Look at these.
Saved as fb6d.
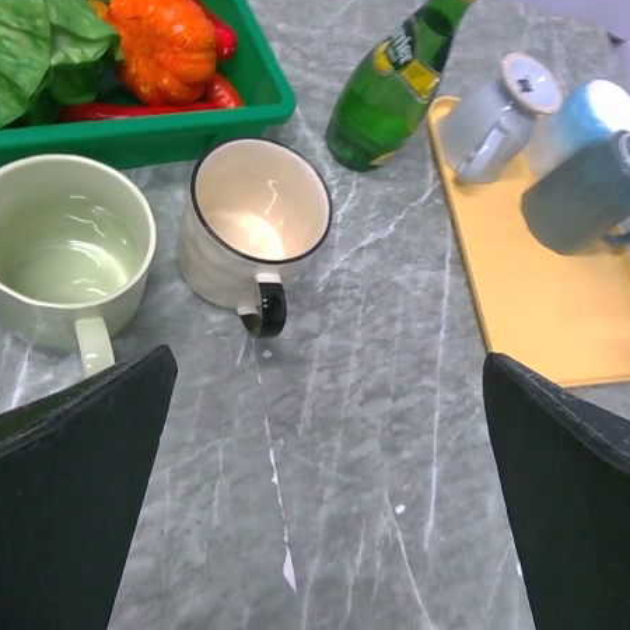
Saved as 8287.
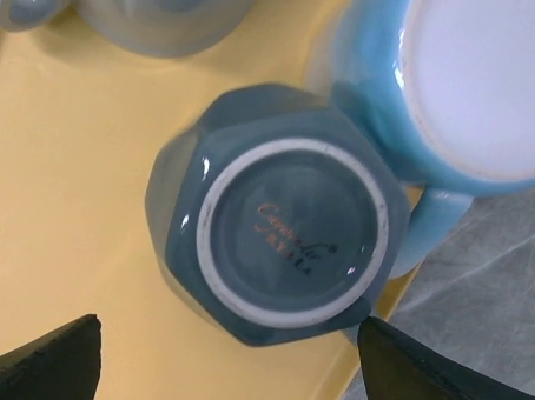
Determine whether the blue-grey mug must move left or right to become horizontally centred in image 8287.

Left

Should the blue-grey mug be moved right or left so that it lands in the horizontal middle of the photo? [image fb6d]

Left

